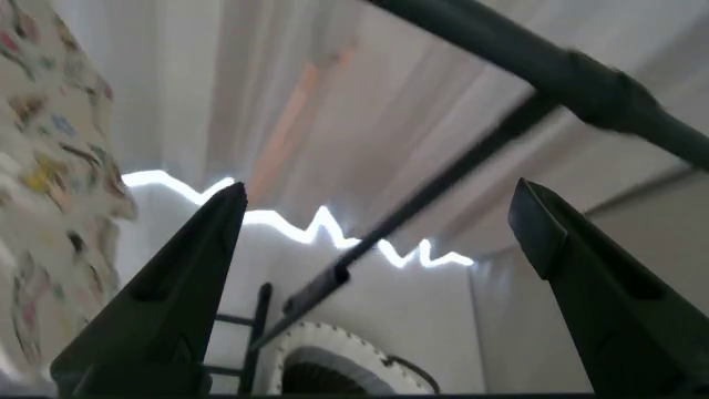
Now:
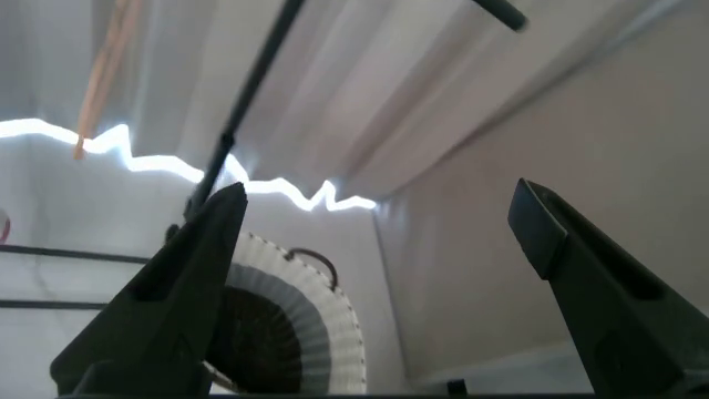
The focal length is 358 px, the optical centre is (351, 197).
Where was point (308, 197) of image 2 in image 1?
[402, 254]
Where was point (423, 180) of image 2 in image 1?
hidden
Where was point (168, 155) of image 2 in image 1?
[268, 210]
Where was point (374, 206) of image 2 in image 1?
[472, 264]
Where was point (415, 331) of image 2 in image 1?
out of view
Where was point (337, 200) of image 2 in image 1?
[432, 257]
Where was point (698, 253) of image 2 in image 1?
out of view
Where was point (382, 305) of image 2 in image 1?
[472, 380]
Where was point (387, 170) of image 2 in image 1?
[492, 233]
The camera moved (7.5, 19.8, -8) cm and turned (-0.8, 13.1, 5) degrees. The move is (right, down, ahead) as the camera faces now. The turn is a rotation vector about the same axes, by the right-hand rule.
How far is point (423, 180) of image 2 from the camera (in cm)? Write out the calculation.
In image 1: hidden, so can't triangulate
Depth by eye ≈ 157.3 cm
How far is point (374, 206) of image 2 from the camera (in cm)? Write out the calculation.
In image 1: (472, 264)
Lens distortion: small
Without the rotation = (472, 264) rotated by (0.8, -13.1, -5) degrees = (391, 249)
Shift in y = 249 - 206 = 43 px
Pixels from centre = 249 - 197 = 52 px
Depth = (focal length * move down - pixels from centre * move ahead) / shift = (358 * 19.8 - 52 * (-8)) / 43 = (7088.4 - (-416)) / 43 = 7504.4 / 43 = 174.5 cm
